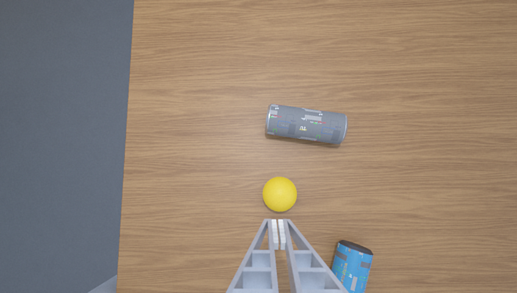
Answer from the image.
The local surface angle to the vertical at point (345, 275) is 58 deg.
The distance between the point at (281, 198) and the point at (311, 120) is 13.4 cm.
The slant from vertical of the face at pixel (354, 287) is 87 deg.
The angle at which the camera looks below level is 81 deg.
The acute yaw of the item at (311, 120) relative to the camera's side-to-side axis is 9 deg.
